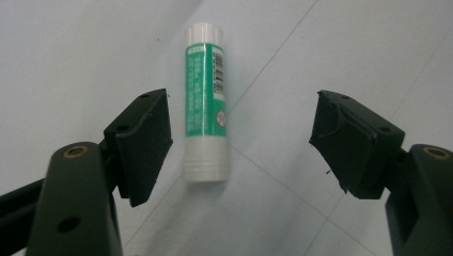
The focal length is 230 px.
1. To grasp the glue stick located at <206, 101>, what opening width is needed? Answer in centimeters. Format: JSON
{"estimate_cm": 2.3}
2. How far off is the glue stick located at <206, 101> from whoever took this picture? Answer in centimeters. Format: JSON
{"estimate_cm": 13.2}
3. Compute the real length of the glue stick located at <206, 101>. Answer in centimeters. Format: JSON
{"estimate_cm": 9.5}
